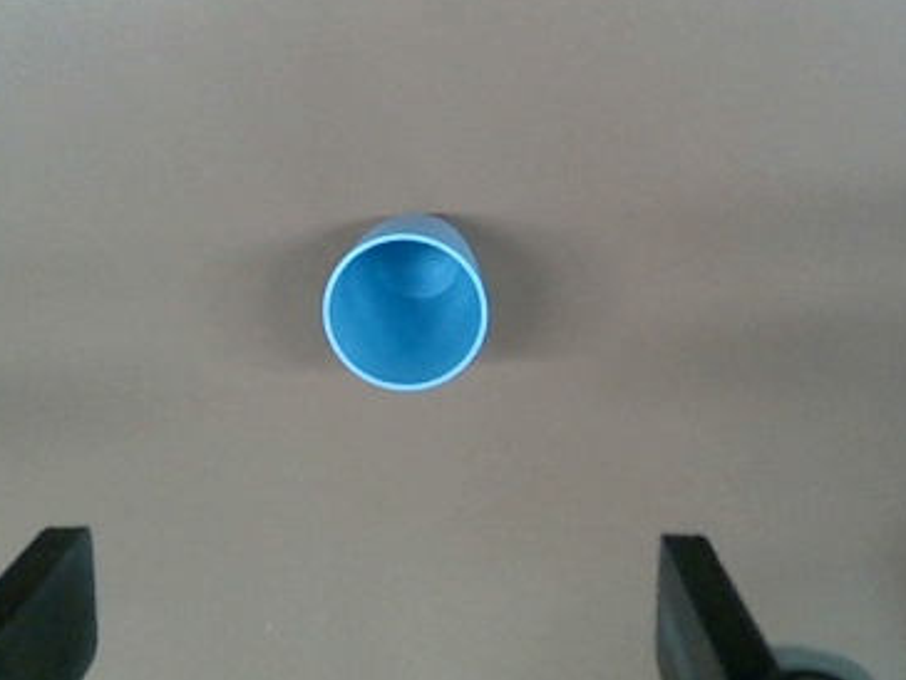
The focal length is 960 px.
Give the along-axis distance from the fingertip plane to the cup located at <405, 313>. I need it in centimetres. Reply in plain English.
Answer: Moving straight along its axis, the tool tip reaches the level of the cup located at <405, 313> after 38 centimetres.
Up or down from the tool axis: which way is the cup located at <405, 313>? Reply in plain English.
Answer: For pointing at the cup located at <405, 313>, the required vertical shift in the gripper frame is down.
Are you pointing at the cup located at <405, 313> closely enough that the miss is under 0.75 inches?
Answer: nope
